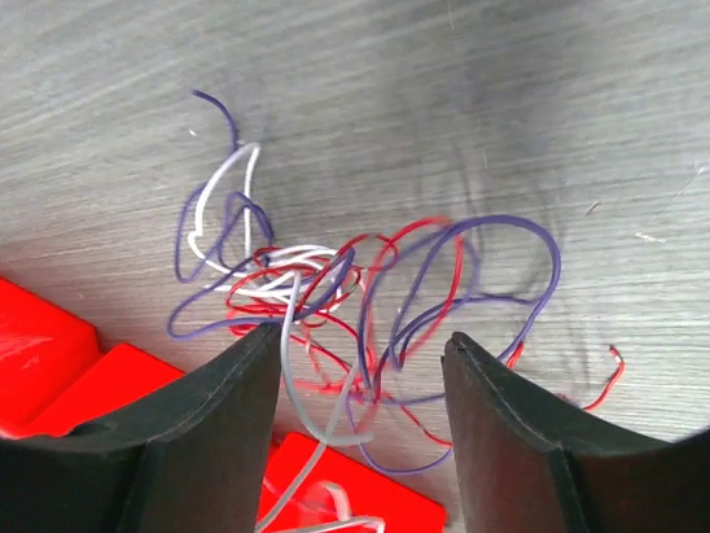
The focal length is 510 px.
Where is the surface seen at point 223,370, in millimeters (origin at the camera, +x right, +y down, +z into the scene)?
(-28, 22, 107)

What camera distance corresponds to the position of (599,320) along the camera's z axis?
17.3cm

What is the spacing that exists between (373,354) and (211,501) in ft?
0.480

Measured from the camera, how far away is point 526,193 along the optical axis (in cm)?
15.7

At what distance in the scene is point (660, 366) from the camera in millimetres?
174

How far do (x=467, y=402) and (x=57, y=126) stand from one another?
214mm

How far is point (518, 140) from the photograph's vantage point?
0.489 ft

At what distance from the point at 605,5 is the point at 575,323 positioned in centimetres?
10.2

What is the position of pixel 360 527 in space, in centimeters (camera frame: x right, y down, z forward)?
(0.3, 13.6, 26.0)

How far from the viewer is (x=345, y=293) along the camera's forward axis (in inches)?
8.47

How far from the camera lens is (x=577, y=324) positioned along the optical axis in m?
0.178

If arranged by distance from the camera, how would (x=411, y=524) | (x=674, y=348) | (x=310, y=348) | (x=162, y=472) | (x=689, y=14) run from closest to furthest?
1. (x=162, y=472)
2. (x=689, y=14)
3. (x=674, y=348)
4. (x=310, y=348)
5. (x=411, y=524)

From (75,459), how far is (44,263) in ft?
0.980

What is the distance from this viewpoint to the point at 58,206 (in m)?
0.263

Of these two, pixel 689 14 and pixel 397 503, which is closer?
pixel 689 14

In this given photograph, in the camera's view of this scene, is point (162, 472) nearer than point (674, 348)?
Yes

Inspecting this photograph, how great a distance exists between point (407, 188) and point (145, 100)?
10.8 centimetres

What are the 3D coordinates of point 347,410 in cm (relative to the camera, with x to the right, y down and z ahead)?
(-0.4, 7.5, 26.3)

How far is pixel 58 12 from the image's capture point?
0.191 meters

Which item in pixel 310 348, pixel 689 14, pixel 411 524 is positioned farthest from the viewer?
pixel 411 524

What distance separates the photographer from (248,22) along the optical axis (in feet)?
0.533

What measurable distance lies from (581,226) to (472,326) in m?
0.060
